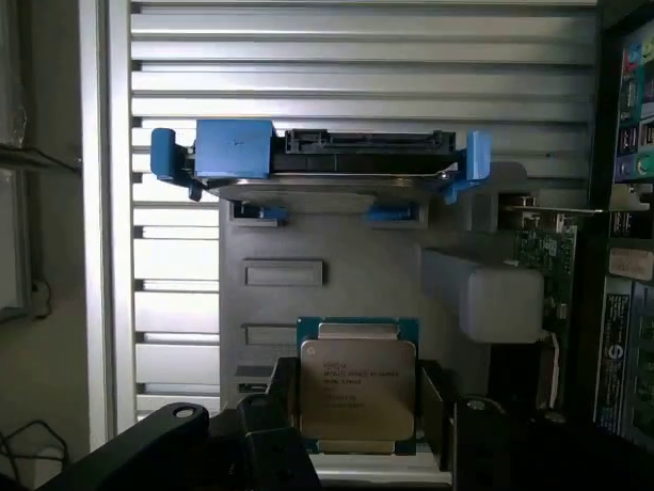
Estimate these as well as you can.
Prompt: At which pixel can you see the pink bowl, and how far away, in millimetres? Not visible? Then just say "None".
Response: None

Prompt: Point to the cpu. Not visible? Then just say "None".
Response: (356, 387)

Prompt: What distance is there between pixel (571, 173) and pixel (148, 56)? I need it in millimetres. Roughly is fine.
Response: 314

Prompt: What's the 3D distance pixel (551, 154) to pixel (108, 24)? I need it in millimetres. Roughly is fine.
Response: 333

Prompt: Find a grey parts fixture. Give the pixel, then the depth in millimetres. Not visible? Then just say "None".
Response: (333, 301), 299 millimeters

